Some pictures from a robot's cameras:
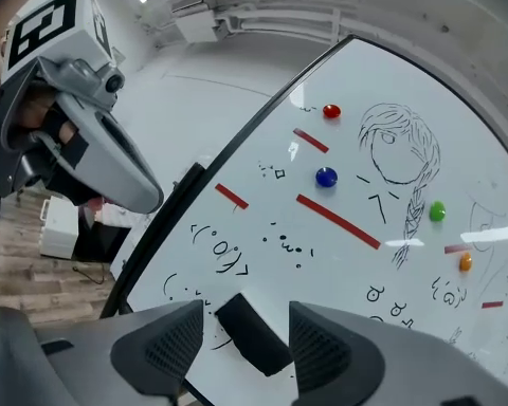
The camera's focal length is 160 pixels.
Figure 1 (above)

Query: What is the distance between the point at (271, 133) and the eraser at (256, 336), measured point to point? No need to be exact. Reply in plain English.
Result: Close to 12 in.
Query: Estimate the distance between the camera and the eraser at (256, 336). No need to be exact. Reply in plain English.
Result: 6 in from the camera.
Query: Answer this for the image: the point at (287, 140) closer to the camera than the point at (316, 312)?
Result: Nope
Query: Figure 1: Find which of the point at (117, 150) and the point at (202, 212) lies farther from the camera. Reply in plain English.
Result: I'd go with the point at (202, 212).
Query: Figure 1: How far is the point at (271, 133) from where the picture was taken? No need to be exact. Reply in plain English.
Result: About 10 in.
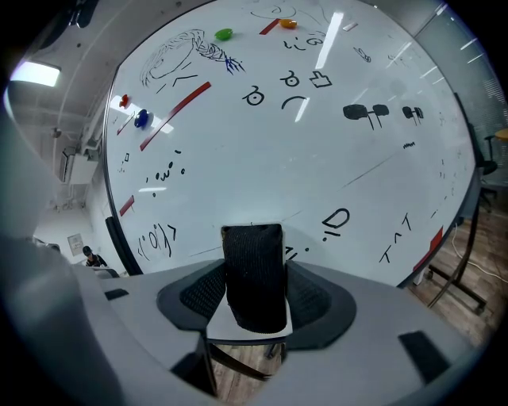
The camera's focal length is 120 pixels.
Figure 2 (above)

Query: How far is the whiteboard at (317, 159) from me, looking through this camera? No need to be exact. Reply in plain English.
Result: Depth: 4 in.
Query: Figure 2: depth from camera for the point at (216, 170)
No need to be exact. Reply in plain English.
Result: About 4 in.
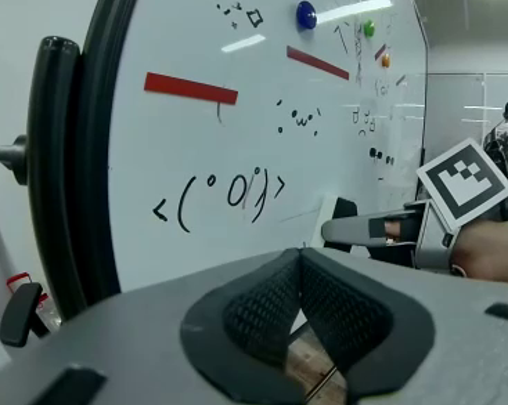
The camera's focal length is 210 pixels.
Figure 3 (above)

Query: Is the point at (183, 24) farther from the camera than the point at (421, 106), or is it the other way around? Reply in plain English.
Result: My answer is the point at (421, 106).
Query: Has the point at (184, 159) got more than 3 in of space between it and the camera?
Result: Yep
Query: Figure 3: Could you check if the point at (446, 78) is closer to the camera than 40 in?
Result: Nope
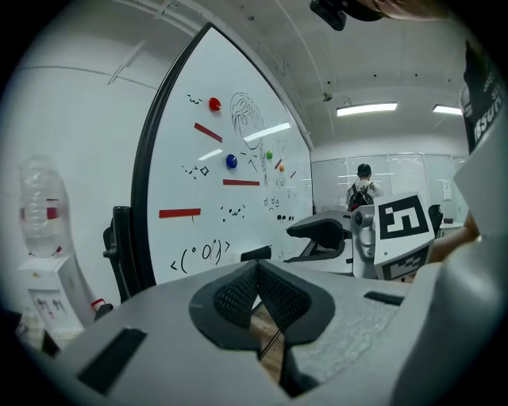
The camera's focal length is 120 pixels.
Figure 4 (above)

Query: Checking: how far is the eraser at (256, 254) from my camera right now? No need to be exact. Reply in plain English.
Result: Estimated at 10 in.
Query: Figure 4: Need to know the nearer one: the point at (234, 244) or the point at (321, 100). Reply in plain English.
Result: The point at (234, 244) is closest.
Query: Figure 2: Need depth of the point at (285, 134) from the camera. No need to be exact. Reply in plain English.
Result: It's roughly 4 in from the lens.
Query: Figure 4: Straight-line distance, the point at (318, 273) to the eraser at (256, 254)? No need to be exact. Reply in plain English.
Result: Roughly 8 in in a straight line.
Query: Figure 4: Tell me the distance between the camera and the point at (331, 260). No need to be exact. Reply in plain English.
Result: The depth is 5 in.
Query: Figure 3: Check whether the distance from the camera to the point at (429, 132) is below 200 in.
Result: Yep
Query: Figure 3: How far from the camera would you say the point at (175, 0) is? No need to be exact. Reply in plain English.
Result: About 4 in.
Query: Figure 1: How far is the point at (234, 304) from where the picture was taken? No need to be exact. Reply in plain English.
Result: Depth: 7 in.
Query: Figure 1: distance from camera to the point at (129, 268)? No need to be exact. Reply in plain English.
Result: Around 9 in.
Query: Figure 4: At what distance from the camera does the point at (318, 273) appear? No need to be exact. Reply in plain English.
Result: The camera is 3 in from the point at (318, 273).
